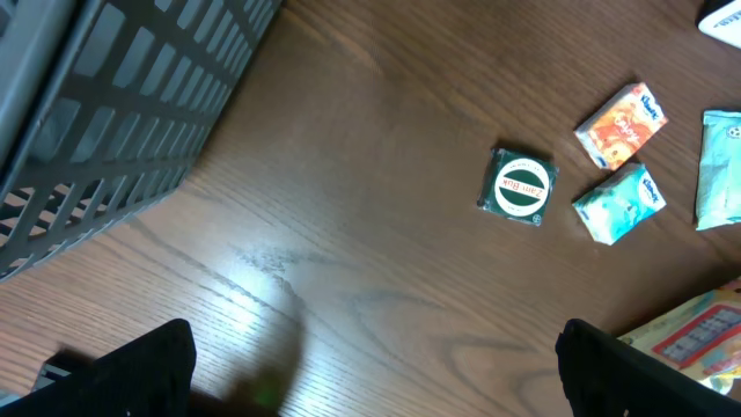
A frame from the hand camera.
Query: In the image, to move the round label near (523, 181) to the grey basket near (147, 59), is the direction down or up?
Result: Up.
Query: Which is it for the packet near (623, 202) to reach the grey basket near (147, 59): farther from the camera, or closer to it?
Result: Closer.
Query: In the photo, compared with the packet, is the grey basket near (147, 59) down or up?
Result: Up.
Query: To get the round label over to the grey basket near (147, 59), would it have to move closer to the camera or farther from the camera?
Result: Closer.
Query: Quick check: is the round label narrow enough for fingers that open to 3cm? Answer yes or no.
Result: No.
